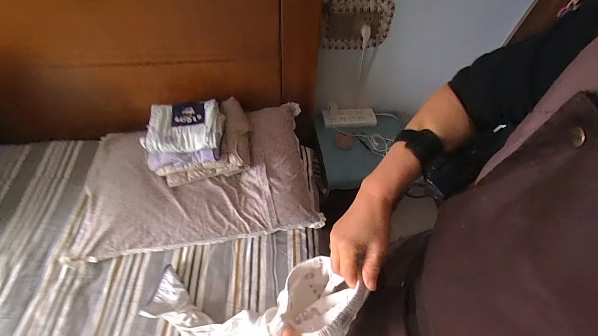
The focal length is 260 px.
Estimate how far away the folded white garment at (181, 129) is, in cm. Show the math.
Edges: (141, 140), (221, 133)
True size ≈ 24.3 cm
Apparent size = √((221 - 141)² + (140 - 133)²) = 80 px
Distance from the camera = focal length · true size / apparent size = 260 · 24.3 / 80 = 79.0 cm
